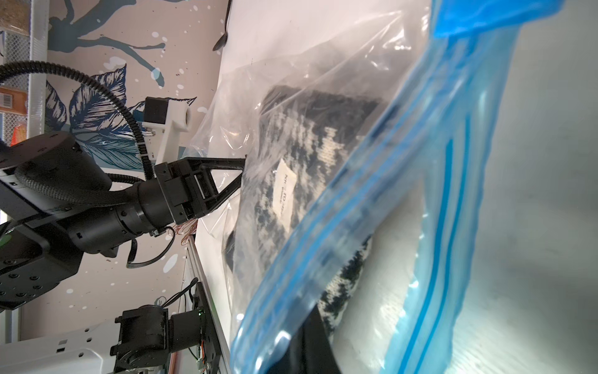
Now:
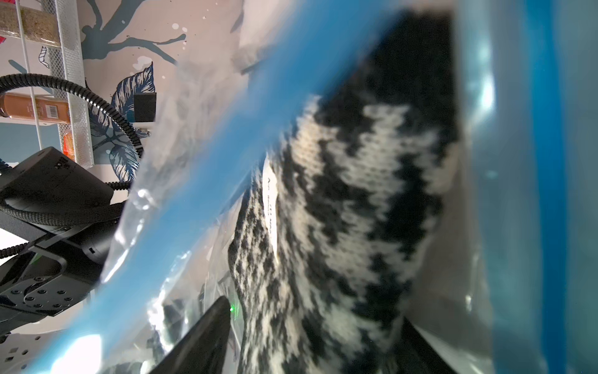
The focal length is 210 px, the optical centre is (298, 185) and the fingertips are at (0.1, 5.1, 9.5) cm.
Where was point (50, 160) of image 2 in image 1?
[69, 143]
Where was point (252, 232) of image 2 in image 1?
[258, 220]
